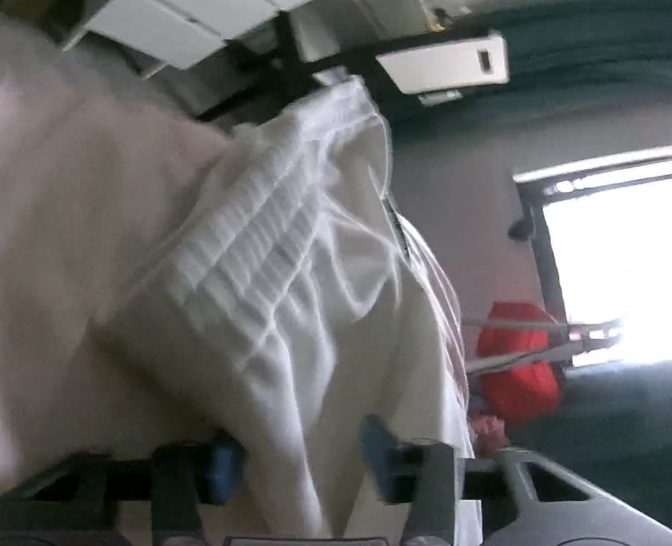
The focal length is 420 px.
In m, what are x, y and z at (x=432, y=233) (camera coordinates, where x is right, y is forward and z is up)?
(0.423, 1.788, 0.177)

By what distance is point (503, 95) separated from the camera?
63.51 inches

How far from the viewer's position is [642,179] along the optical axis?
1475 mm

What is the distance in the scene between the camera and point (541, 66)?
59.04 inches

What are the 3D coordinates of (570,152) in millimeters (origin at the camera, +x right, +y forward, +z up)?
(1027, 1573, 556)

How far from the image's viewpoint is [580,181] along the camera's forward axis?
160.8 centimetres

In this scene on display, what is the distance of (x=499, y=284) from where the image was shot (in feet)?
5.50

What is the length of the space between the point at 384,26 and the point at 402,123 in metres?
0.73

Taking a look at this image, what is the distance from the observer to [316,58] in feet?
3.83

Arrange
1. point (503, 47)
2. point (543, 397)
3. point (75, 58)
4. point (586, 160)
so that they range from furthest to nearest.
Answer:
point (586, 160) > point (543, 397) > point (503, 47) > point (75, 58)

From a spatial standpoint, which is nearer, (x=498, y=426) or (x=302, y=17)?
(x=302, y=17)

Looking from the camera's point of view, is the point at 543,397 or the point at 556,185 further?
the point at 556,185

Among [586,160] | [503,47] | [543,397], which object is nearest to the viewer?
[503,47]

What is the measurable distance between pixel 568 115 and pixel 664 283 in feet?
2.77

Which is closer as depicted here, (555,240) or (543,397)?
(543,397)

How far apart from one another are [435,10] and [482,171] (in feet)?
2.39

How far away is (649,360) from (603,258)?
487 mm

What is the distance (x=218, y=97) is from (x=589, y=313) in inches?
67.64

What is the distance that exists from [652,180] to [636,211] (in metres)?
0.18

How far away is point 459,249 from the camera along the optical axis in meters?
1.74

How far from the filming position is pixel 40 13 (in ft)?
2.35

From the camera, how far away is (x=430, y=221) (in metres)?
1.79

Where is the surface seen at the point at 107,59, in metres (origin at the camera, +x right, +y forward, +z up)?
(-0.618, 0.933, 0.626)
